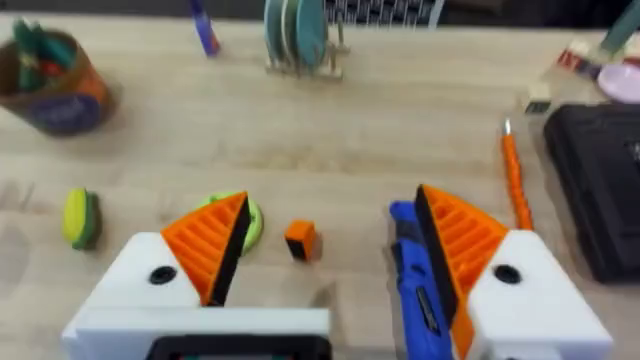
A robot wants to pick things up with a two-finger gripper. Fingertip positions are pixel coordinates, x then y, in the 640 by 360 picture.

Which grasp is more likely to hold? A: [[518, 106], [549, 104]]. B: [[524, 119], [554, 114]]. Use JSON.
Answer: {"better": "A", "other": "slips"}

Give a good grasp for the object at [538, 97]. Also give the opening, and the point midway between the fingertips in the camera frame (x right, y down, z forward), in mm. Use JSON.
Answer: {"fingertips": [[521, 92], [547, 113]], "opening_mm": 50, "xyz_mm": [316, -108, 550]}

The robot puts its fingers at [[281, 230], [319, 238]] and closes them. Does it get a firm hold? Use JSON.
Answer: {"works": true}

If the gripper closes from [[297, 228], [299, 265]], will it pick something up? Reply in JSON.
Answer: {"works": false, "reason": "slips"}

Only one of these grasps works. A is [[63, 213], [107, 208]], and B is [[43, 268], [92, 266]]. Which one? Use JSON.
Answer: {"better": "A", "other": "misses"}

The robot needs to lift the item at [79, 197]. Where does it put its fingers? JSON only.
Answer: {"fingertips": [[54, 231], [114, 215]]}

